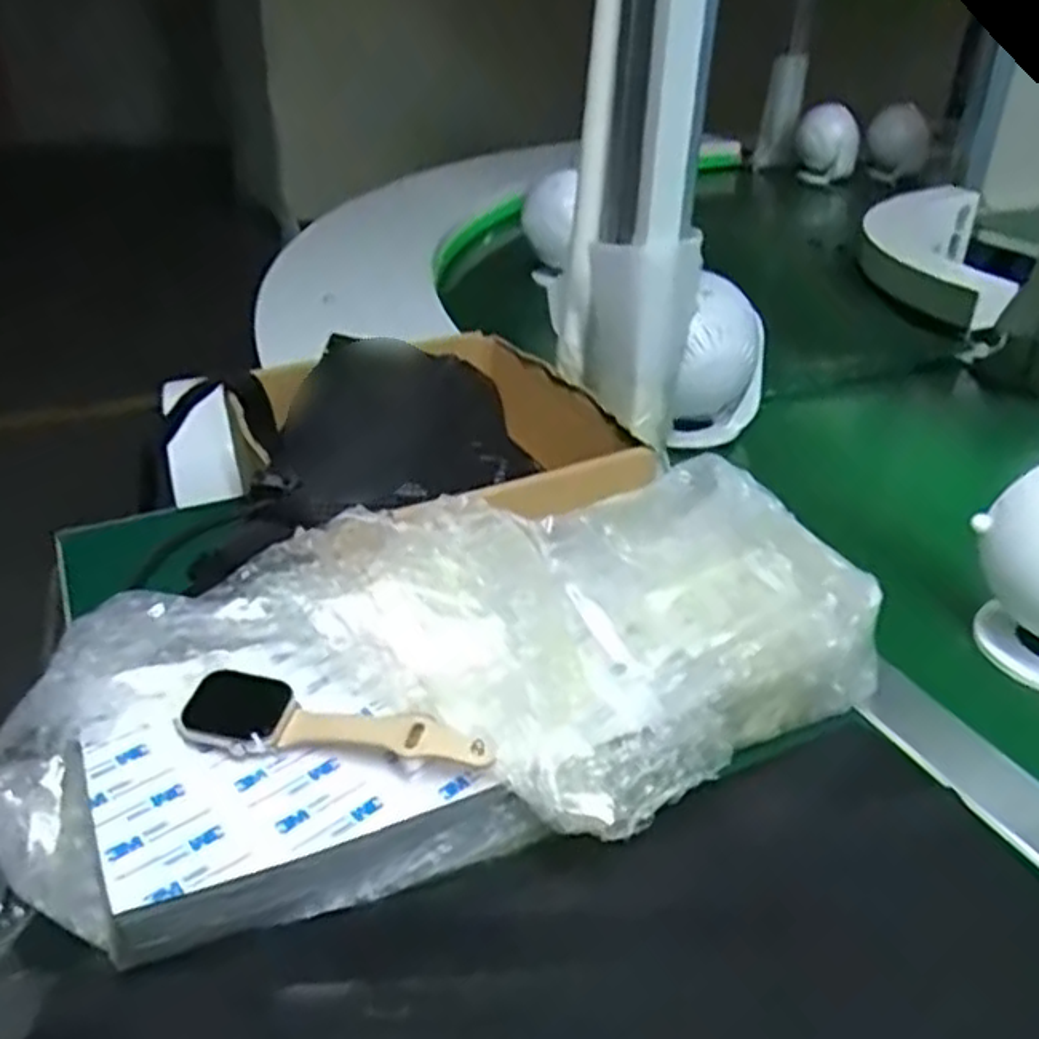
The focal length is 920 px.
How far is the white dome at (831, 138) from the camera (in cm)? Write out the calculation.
Edges: (827, 102), (827, 184)
True size ≈ 15.4 cm
Size in the image = 184 − 102 = 82 px
Depth = focal length × true size / size in the image = 920 × 15.4 / 82 = 172.8 cm
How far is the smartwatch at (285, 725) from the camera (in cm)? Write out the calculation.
Edges: (187, 699), (491, 765)
True size ≈ 12.8 cm
Size in the image = √((491 − 187)² + (765 − 699)²) = 311 px
Depth = focal length × true size / size in the image = 920 × 12.8 / 311 = 37.9 cm
